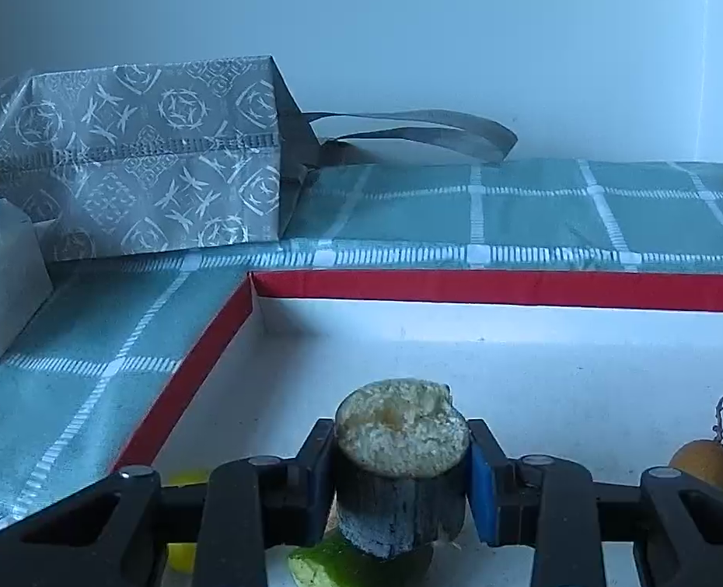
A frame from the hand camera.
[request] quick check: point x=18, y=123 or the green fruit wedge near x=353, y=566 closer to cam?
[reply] The green fruit wedge near x=353, y=566
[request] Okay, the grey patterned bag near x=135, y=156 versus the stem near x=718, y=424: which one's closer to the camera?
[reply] The stem
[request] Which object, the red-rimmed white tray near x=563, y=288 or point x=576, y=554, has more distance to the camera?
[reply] The red-rimmed white tray near x=563, y=288
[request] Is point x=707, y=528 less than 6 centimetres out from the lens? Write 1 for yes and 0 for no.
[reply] 0
